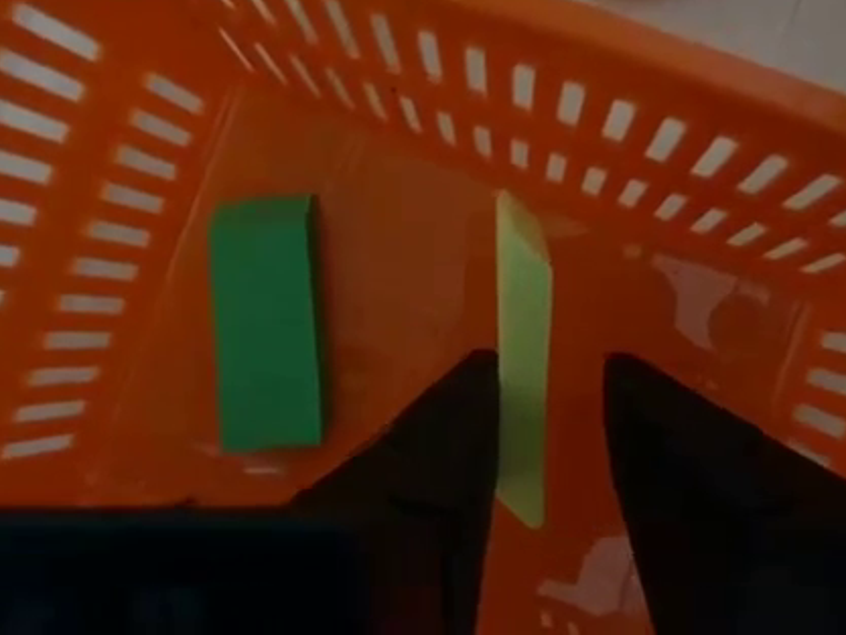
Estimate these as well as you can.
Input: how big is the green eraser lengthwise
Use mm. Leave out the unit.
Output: 49
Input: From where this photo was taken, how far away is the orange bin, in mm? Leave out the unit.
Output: 100
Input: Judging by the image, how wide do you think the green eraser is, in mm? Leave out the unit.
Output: 21
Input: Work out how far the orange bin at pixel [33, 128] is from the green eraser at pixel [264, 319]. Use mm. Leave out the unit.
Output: 48
